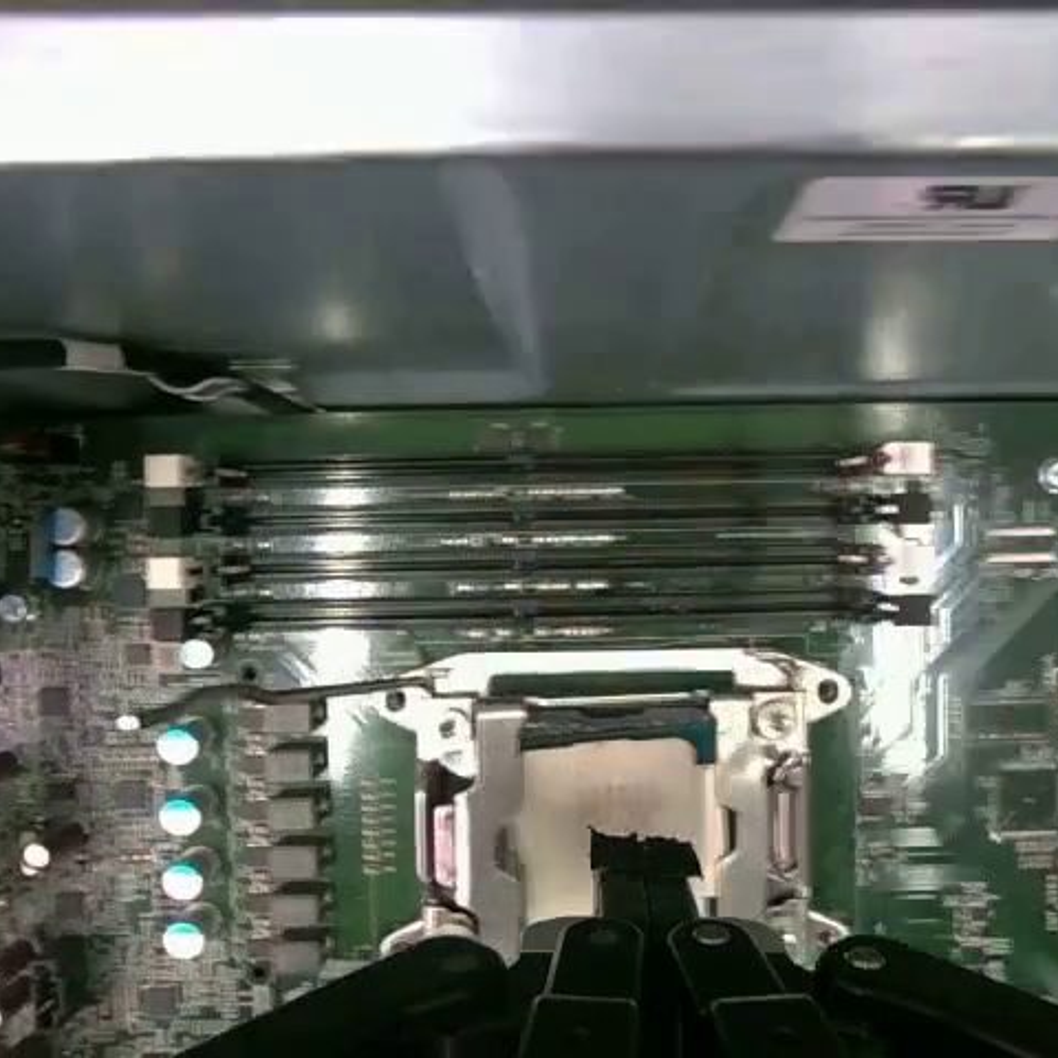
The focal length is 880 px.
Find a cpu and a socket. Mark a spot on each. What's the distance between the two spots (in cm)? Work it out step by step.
Cpu: pixel (605, 805), depth ≈ 18.5 cm
Socket: pixel (790, 759), depth ≈ 18.8 cm
Offset in the image plane ≈ 4.1 cm
Depth offset = 18.8 − 18.5 = 0.3 cm
Total distance = √(offset in the image plane² + depth offset²) = √(4.1² + 0.3²) = 4.1 cm
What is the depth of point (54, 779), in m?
0.191
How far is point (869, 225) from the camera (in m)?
0.084
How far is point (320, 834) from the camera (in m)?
0.191
